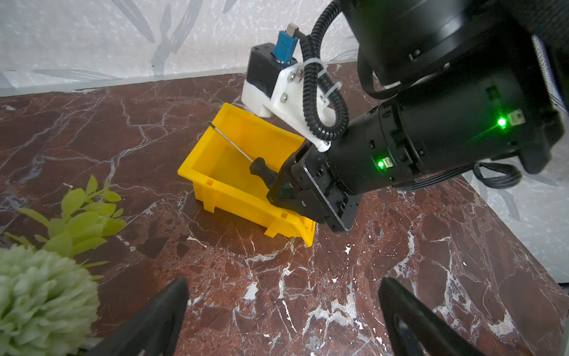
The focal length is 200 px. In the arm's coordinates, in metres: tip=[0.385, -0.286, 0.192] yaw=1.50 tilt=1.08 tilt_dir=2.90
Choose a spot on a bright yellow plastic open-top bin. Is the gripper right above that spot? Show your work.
Bright yellow plastic open-top bin: at (228, 188)
Spot straight below the gripper: (239, 305)
Gap right in the image ≈ -0.033 m
Gap up in the image ≈ 0.100 m
Image right, in the arm's axes = (cos(yaw), sin(yaw)) = (cos(1.50), sin(1.50)) = (0.071, 0.997)
Image up, in the arm's axes = (-sin(yaw), cos(yaw)) = (-0.997, 0.071)
Move = gap right × image right + gap up × image up = -0.033 × (0.071, 0.997) + 0.100 × (-0.997, 0.071) = (-0.102, -0.026) m
Goal = tip + move = (0.385, -0.286) + (-0.102, -0.026) = (0.283, -0.312) m
Distance to move = √((-0.102)² + (-0.026)²) = 0.105 m
Lined up (within 0.02 m)? 0.105 ≥ 0.02, so no
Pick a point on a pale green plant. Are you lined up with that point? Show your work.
Pale green plant: at (89, 220)
Spot straight below the gripper: (239, 305)
Gap right in the image ≈ -0.121 m
Gap up in the image ≈ 0.043 m
Image right, in the arm's axes = (cos(yaw), sin(yaw)) = (cos(1.50), sin(1.50)) = (0.071, 0.997)
Image up, in the arm's axes = (-sin(yaw), cos(yaw)) = (-0.997, 0.071)
Move = gap right × image right + gap up × image up = -0.121 × (0.071, 0.997) + 0.043 × (-0.997, 0.071) = (-0.051, -0.118) m
Goal = tip + move = (0.385, -0.286) + (-0.051, -0.118) = (0.334, -0.404) m
Distance to move = √((-0.051)² + (-0.118)²) = 0.129 m
Lined up (within 0.02 m)? 0.129 ≥ 0.02, so no
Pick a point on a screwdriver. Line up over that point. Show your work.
Screwdriver: at (259, 169)
Spot straight below the gripper: (239, 305)
Gap right in the image ≈ 0.001 m
Gap up in the image ≈ 0.130 m
Image right, in the arm's axes = (cos(yaw), sin(yaw)) = (cos(1.50), sin(1.50)) = (0.071, 0.997)
Image up, in the arm's axes = (-sin(yaw), cos(yaw)) = (-0.997, 0.071)
Move = gap right × image right + gap up × image up = 0.001 × (0.071, 0.997) + 0.130 × (-0.997, 0.071) = (-0.130, 0.010) m
Goal = tip + move = (0.385, -0.286) + (-0.130, 0.010) = (0.255, -0.276) m
Distance to move = √((-0.130)² + 0.010²) = 0.130 m
Lined up to begin with (within 0.02 m)? 0.130 ≥ 0.02, so no
